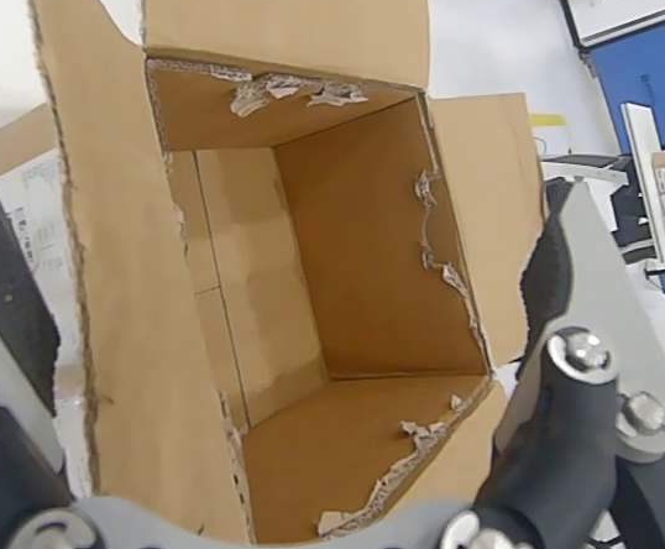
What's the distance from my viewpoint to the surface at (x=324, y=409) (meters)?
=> I'd estimate 0.49m.
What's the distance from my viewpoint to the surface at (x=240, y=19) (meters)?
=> I'd estimate 0.27m.
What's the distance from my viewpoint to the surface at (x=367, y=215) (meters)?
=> I'd estimate 0.51m.
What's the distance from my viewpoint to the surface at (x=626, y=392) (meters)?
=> I'd estimate 0.09m.
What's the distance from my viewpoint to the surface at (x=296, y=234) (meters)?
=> I'd estimate 0.55m.
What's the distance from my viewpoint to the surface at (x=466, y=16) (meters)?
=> I'd estimate 3.18m.
